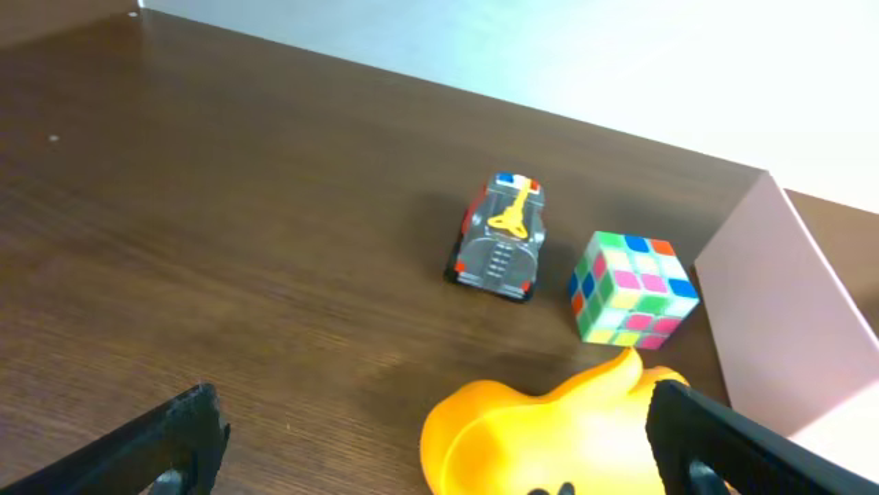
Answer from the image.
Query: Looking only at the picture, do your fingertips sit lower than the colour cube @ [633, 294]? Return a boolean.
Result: true
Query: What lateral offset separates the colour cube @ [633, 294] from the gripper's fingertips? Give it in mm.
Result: right by 120 millimetres
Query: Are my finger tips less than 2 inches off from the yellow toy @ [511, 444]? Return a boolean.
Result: false
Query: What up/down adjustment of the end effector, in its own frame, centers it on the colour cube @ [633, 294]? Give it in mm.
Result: down by 75 millimetres
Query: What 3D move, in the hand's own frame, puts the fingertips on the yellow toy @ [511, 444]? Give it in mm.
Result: right by 30 millimetres, down by 84 millimetres and forward by 61 millimetres
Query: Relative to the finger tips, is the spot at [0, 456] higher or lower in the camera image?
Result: lower
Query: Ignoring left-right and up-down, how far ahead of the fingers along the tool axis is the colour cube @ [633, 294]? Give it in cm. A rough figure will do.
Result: roughly 17 centimetres
